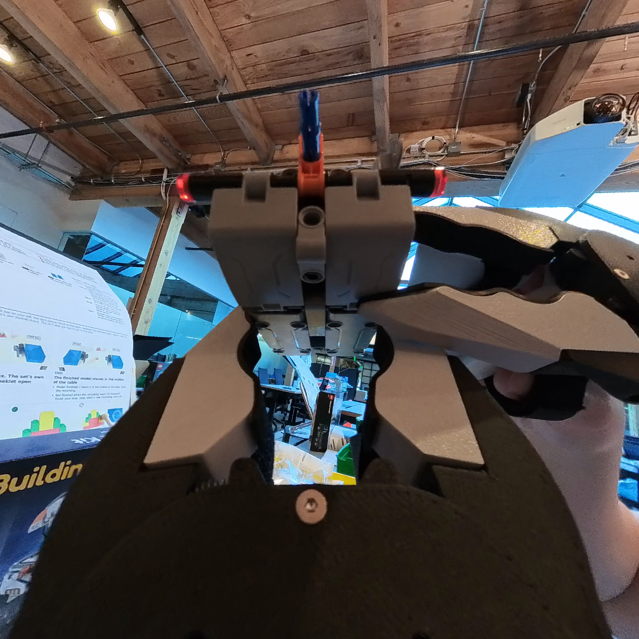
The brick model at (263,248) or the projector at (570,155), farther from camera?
projector
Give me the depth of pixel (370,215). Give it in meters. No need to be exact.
0.07
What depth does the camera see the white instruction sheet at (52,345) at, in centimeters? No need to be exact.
40
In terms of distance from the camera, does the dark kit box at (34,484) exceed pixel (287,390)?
nope
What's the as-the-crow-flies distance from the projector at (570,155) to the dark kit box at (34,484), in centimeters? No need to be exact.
253
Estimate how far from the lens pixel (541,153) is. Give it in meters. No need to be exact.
1.64
